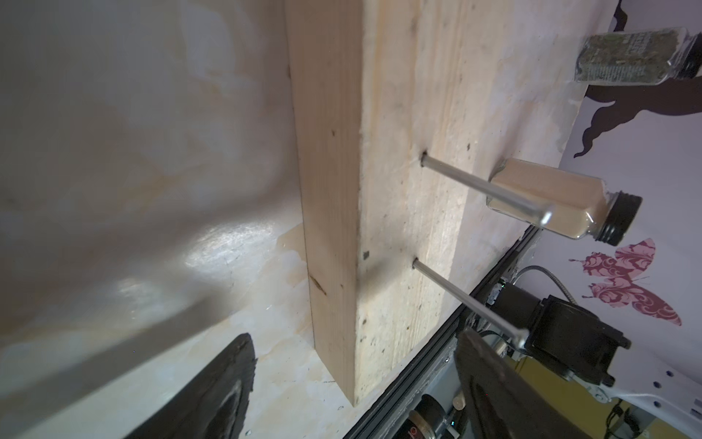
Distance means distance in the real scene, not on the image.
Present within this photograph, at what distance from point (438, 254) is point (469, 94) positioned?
0.074m

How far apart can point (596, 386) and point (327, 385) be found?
35.5 cm

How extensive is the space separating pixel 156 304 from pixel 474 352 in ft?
0.365

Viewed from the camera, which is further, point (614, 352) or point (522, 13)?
point (614, 352)

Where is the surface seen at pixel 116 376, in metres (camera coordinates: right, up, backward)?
(-0.081, -0.053, -0.084)

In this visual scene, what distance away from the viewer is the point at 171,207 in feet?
0.256

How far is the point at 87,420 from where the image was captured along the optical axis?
0.082m

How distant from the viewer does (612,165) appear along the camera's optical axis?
0.487 metres

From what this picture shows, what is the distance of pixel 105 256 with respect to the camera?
71 mm

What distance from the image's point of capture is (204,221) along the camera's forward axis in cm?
8.6

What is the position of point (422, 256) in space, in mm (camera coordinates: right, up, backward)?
(33, -21, -119)

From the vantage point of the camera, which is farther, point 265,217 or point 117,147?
point 265,217

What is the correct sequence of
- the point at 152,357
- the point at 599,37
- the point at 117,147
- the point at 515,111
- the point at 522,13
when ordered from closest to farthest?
the point at 117,147, the point at 152,357, the point at 522,13, the point at 515,111, the point at 599,37

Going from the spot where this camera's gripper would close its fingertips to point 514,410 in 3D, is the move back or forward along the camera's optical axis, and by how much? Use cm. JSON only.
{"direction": "back", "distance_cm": 3.0}

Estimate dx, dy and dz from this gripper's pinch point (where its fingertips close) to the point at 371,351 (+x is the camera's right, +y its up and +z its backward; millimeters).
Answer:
(9, -13, -23)

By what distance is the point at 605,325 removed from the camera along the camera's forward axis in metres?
0.303

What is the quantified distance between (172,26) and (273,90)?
0.098 feet

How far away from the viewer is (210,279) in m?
0.094

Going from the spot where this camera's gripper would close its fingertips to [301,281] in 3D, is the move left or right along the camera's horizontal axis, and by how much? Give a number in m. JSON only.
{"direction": "left", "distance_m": 0.027}

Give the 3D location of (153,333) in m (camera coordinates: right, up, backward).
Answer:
(-0.071, -0.041, -0.087)

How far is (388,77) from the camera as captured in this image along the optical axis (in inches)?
2.68

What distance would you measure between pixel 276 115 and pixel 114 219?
5.7 centimetres

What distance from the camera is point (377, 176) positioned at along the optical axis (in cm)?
7.9

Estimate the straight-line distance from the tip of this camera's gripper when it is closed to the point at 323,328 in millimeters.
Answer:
40

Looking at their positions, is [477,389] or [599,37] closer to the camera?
[477,389]

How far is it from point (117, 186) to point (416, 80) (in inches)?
3.58

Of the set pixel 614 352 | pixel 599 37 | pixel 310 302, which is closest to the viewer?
pixel 310 302
